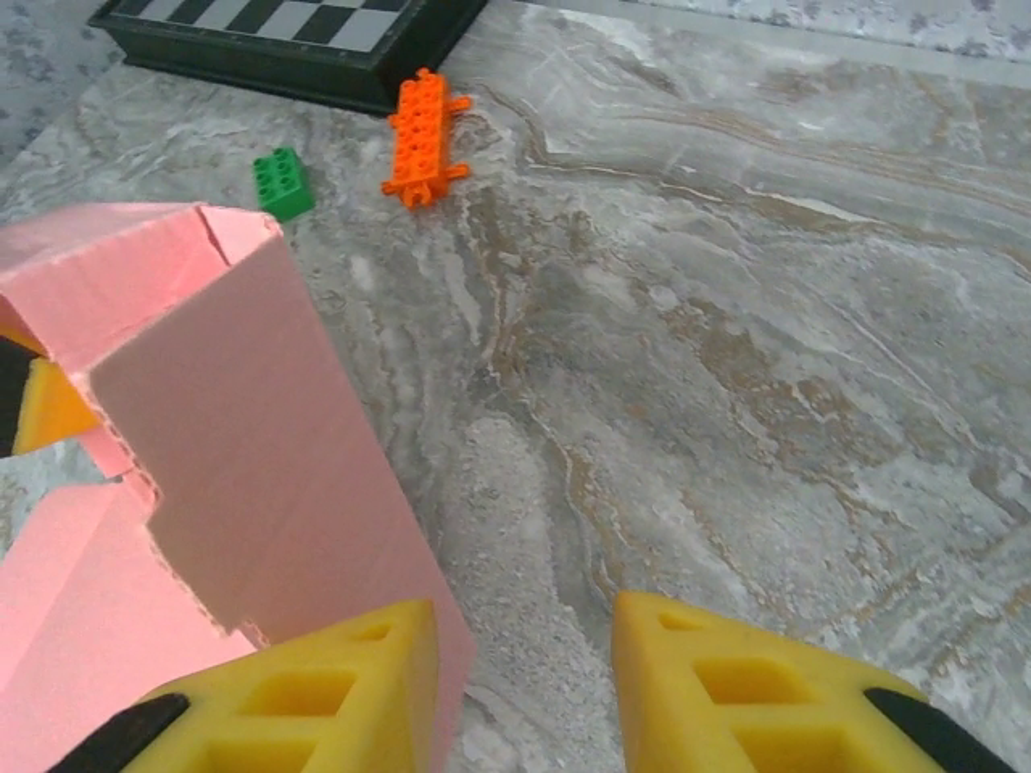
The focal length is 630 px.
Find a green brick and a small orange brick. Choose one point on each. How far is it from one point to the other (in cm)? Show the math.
Green brick: at (285, 181), depth ≈ 42.5 cm
Small orange brick: at (422, 136), depth ≈ 40.7 cm
Offset in the image plane ≈ 9.9 cm
Depth offset = 42.5 − 40.7 = 1.8 cm
Straight-line distance = √(offset in the image plane² + depth offset²) = √(9.9² + 1.8²) = 10.1 cm
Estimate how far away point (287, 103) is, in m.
0.501
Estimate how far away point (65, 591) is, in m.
0.243
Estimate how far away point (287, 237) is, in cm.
43.0
